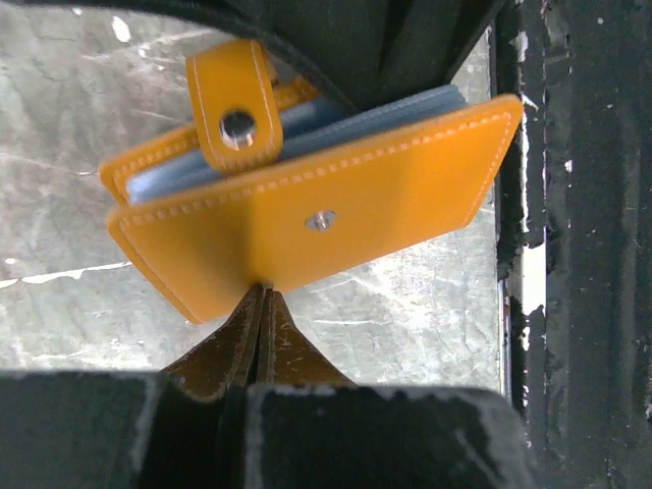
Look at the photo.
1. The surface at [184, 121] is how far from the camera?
approximately 15.9 centimetres
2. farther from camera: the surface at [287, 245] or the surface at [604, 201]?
the surface at [604, 201]
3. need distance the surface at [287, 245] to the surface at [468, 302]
approximately 10.0 centimetres
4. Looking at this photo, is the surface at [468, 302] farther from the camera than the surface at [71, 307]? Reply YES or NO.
YES
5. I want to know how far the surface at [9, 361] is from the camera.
approximately 16.7 centimetres
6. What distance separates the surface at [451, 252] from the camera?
approximately 18.7 centimetres
